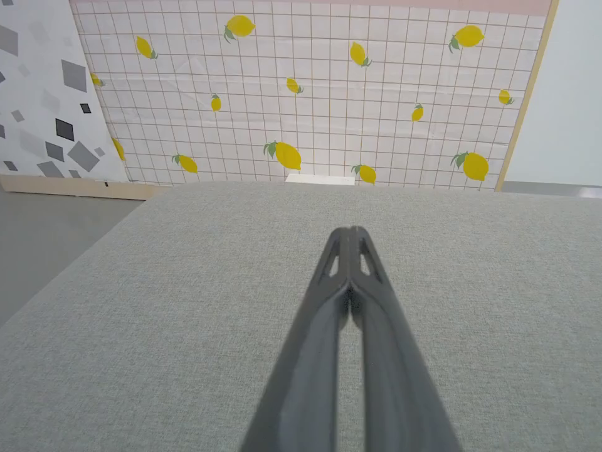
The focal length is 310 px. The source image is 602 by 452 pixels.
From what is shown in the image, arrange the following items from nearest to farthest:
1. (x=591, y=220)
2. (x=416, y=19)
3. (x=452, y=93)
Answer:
(x=591, y=220), (x=416, y=19), (x=452, y=93)

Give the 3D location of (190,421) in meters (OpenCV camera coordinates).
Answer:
(-0.069, 0.122, 0.201)

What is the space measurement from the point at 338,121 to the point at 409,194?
0.519 metres

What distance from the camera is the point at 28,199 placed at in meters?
1.209

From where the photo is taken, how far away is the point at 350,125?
872mm

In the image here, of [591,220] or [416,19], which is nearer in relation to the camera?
[591,220]

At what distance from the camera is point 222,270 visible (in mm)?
310

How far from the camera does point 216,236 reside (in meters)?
0.359

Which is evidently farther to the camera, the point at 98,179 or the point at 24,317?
the point at 98,179

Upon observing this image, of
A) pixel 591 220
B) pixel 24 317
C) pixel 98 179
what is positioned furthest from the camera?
pixel 98 179

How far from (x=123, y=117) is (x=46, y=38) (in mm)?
269

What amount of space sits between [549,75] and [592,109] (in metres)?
0.206

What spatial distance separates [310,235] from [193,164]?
2.650 feet

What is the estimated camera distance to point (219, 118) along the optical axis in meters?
0.928

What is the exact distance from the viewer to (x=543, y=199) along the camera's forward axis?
0.398 metres

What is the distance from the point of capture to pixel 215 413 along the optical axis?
0.203 meters

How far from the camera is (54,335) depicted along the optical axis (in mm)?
270

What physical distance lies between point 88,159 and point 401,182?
104.6 centimetres

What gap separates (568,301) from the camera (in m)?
0.240

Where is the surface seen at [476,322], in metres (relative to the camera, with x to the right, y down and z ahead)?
(0.141, 0.078, 0.233)

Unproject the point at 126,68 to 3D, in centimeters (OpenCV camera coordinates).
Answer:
(-49.0, -44.5, 88.6)

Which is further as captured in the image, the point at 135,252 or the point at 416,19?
the point at 416,19

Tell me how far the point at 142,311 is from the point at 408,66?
80.3 centimetres
